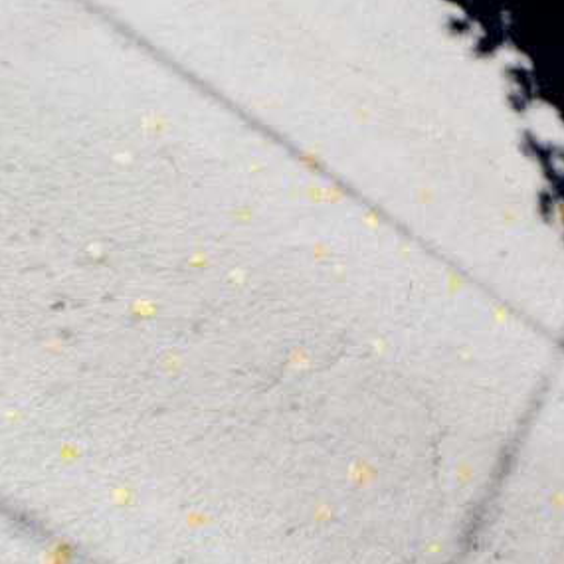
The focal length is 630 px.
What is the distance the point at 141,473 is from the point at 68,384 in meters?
0.61

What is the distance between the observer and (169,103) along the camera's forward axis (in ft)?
14.7

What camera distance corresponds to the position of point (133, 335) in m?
3.79

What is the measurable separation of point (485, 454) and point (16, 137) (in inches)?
135

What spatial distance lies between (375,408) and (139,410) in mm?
1327

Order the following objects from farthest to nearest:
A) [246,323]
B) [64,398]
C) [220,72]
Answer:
1. [220,72]
2. [246,323]
3. [64,398]

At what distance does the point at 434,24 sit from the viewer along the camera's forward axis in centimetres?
533

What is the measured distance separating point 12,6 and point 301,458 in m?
3.46

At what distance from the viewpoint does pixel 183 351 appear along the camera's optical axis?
379 cm

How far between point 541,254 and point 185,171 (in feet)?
8.53

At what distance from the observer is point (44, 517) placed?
3340 mm

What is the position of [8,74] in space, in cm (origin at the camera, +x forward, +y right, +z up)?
(439, -162, 128)

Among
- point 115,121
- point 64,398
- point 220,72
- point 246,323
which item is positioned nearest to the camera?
point 64,398

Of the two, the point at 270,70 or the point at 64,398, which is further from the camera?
the point at 270,70

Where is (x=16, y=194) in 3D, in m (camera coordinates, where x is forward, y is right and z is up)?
(4.04, -1.46, 0.49)

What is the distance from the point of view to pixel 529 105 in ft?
16.9

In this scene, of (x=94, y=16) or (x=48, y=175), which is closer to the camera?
(x=48, y=175)

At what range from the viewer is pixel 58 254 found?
392 cm

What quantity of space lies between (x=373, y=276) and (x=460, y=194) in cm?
104

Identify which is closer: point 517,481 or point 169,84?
point 517,481

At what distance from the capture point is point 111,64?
14.9 ft

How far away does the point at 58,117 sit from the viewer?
431 centimetres

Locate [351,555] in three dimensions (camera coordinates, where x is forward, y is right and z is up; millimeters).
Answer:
(3437, 395, -1505)
